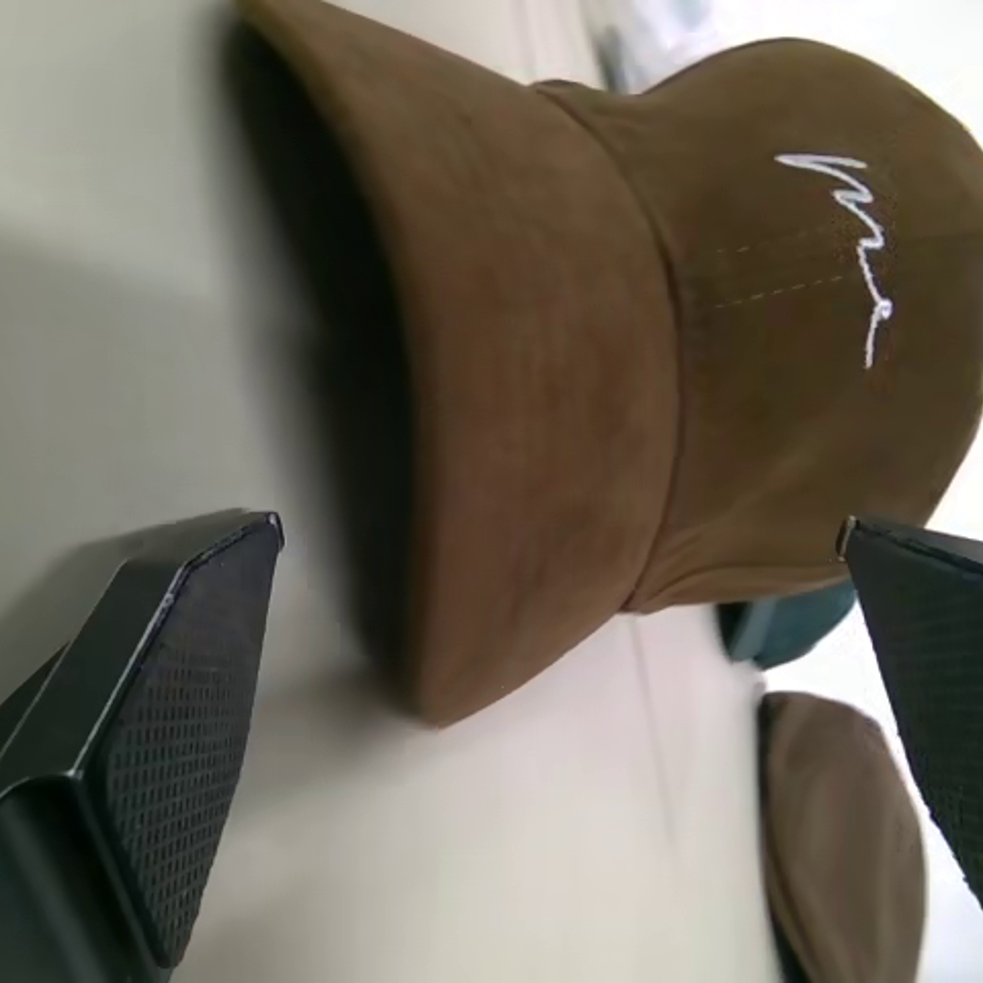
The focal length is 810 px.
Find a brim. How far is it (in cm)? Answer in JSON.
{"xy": [523, 250], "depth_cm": 11.4}
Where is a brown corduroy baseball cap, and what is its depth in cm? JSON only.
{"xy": [705, 302], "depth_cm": 15.4}
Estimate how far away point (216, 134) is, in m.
0.114
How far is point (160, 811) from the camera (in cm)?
6.6
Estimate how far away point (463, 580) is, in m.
0.113
